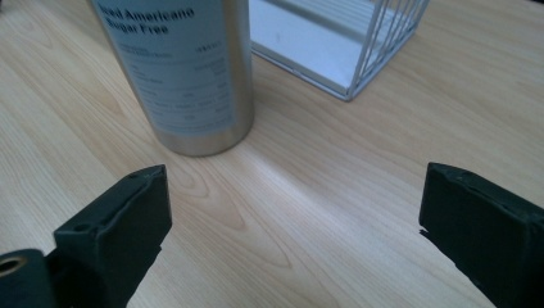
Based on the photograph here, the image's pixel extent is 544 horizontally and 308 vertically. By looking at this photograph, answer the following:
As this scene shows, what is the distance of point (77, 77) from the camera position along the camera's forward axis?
0.900 ft

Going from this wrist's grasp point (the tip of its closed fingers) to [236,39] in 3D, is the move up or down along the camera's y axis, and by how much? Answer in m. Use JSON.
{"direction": "up", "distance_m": 0.073}

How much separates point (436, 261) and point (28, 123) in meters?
0.337

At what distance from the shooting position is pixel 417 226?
193 millimetres

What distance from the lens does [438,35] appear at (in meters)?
0.328

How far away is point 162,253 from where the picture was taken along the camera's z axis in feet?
0.588

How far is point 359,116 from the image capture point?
0.251 metres

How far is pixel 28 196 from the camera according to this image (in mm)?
201

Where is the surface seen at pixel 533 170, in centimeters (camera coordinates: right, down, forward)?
(20.9, 1.3, 22.1)

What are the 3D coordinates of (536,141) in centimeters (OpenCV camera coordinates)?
(22.8, -1.0, 23.8)

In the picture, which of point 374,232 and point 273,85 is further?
point 273,85

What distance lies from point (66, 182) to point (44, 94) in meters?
0.112

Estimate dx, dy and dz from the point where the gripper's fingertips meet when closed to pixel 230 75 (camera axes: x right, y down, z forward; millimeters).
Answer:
(-34, -55, 60)

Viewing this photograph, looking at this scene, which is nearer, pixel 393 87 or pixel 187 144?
pixel 187 144

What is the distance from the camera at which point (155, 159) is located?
0.723ft

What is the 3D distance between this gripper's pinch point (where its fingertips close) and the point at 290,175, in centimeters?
10.3

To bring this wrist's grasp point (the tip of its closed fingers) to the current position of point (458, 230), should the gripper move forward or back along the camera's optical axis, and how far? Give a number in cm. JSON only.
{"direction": "back", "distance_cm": 4.0}

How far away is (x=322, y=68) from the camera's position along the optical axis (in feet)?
0.870

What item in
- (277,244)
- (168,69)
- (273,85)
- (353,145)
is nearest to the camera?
(168,69)

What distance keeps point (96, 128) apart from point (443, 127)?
0.989ft

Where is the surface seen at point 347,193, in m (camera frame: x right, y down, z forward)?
(0.056, 0.029, 0.207)

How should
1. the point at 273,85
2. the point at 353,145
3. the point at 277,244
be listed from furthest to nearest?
1. the point at 273,85
2. the point at 353,145
3. the point at 277,244

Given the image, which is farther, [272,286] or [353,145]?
[353,145]

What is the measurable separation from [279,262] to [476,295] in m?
0.122

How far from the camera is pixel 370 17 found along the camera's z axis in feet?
1.053

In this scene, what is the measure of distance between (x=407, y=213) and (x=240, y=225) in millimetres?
119

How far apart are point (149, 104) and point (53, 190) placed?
104mm
